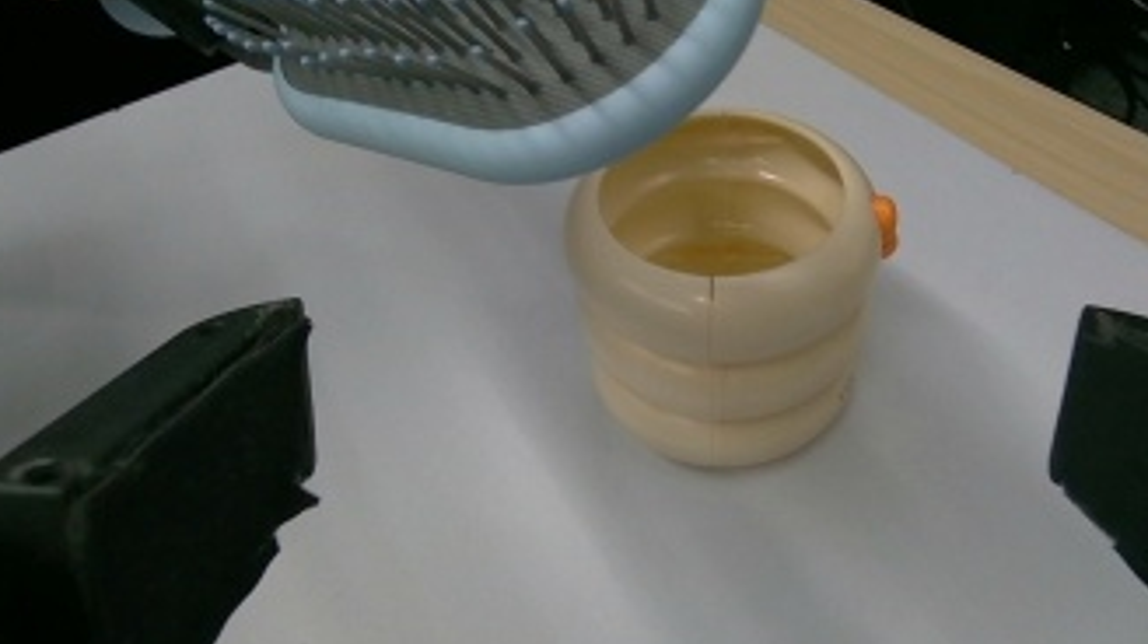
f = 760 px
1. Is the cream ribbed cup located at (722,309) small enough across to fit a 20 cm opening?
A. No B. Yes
B.
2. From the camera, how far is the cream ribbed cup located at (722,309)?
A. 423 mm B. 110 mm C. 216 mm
C.
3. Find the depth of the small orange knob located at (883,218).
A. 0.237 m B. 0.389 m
A.
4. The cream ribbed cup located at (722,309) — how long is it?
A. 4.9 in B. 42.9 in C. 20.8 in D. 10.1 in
A.
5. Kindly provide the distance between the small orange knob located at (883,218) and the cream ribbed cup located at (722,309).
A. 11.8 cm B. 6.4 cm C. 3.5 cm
B.
